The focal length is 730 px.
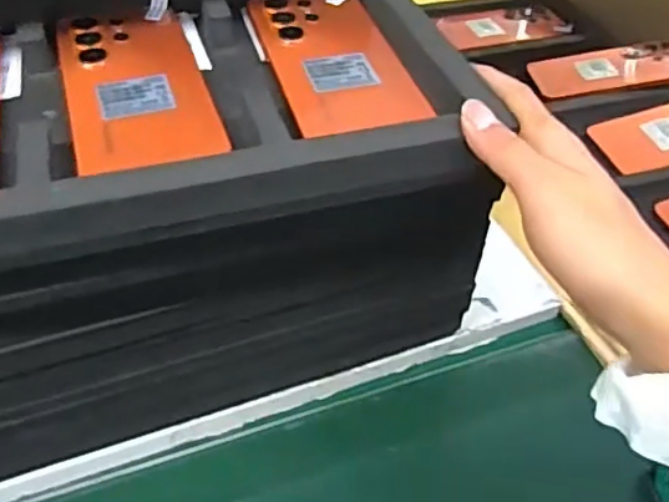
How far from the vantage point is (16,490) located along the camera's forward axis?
47.3cm

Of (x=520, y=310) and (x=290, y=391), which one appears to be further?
(x=520, y=310)

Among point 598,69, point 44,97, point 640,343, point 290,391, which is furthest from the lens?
point 598,69

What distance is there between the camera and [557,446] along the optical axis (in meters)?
0.521

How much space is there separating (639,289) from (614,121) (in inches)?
17.97

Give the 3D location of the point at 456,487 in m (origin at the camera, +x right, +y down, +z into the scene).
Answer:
(0.080, 0.153, 0.512)

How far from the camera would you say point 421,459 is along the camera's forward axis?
20.37 inches

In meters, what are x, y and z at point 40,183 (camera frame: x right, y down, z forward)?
(-0.134, -0.031, 0.325)

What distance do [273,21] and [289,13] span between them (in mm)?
16

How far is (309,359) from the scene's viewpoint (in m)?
0.502

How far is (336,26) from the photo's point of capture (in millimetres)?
461

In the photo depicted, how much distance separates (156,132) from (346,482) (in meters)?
0.265

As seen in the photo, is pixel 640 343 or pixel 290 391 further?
pixel 290 391

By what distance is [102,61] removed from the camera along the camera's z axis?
16.34 inches

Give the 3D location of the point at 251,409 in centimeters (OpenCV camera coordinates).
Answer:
(-5.8, 10.5, 51.8)

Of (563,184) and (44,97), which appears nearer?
(563,184)

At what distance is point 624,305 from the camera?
327 mm

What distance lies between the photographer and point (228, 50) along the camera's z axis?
45.0 cm

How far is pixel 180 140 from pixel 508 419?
309 millimetres

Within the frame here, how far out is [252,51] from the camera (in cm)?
44.9

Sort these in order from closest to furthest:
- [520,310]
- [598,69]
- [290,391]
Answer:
[290,391] < [520,310] < [598,69]

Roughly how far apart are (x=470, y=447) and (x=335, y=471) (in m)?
0.094

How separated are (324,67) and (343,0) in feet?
0.299
